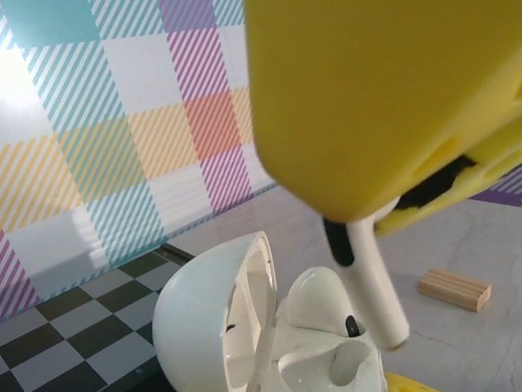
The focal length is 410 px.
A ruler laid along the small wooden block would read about 62 mm.
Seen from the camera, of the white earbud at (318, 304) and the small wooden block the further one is the small wooden block.
